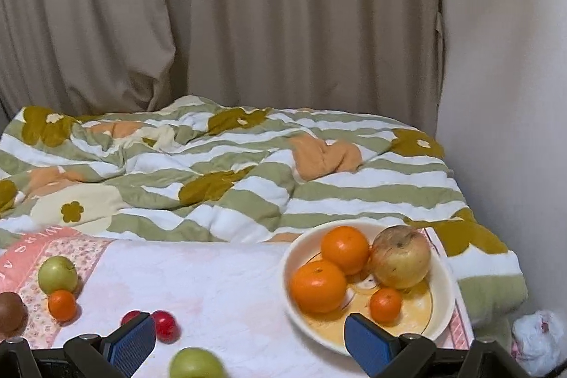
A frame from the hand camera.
1. If an outpainting tool extended the scene outward past the green fruit at <198, 377>, away from the tangerine at <317, 286>, which border would grow, left or right?
Left.
2. If the camera were pointing due south, would the tangerine at <317, 286> be west or east of the green fruit at <198, 377>?
West.
